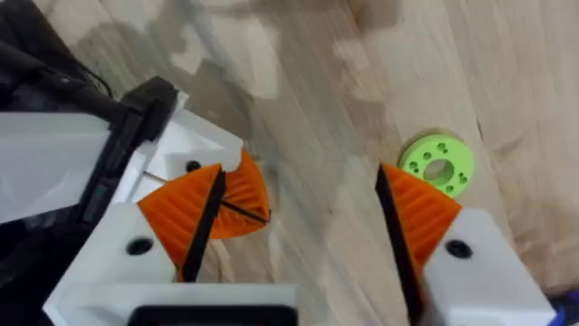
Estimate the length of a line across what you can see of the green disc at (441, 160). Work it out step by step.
Physical span ≈ 8.6 cm
Endpoints: (411, 144), (470, 177)
Apparent span = sqrt((470 - 411)^2 + (177 - 144)^2) = 68 px
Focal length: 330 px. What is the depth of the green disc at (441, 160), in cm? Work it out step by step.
Distance from the camera = focal length * physical span / apparent span = 330 * 8.6 / 68 = 41.7 cm
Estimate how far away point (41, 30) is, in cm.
34.0
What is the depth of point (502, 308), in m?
0.093
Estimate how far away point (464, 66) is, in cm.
37.6
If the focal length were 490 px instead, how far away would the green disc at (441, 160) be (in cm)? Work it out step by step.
Distance from the camera = focal length * physical span / apparent span = 490 * 8.6 / 68 = 62.0 cm
